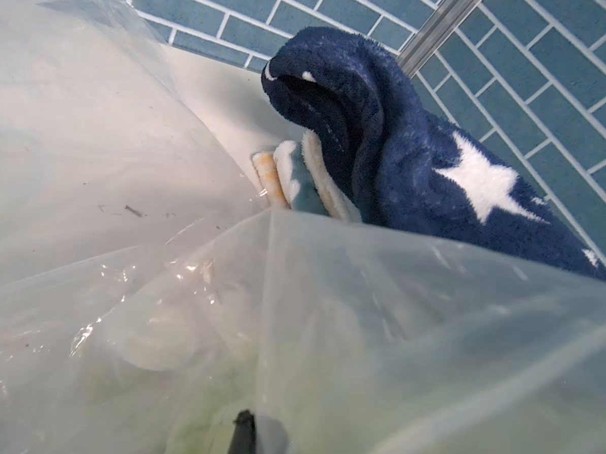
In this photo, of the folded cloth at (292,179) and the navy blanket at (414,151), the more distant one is the folded cloth.
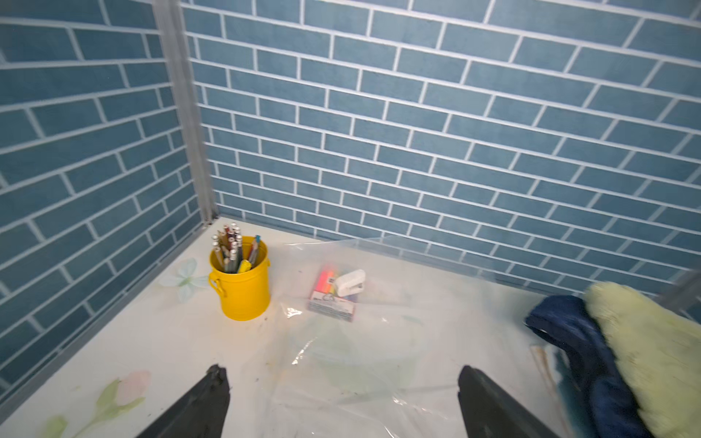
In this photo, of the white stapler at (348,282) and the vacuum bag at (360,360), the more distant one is the white stapler.
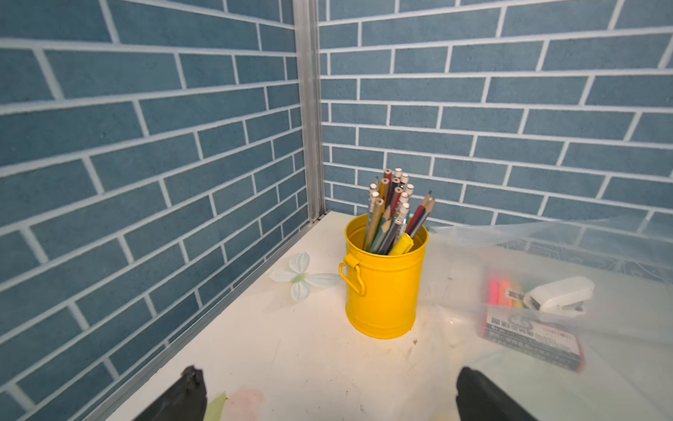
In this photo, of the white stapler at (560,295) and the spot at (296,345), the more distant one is the white stapler at (560,295).
